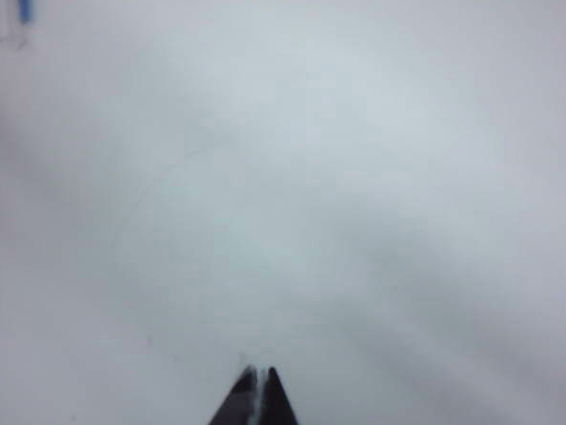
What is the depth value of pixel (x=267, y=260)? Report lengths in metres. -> 0.228 m
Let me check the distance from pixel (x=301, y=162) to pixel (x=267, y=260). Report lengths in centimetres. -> 5.5 cm
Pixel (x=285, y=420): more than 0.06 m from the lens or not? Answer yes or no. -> yes
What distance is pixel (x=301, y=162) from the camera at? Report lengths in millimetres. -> 227 mm
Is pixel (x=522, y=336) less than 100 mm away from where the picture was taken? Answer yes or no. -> no
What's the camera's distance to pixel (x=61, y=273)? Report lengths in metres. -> 0.263 m
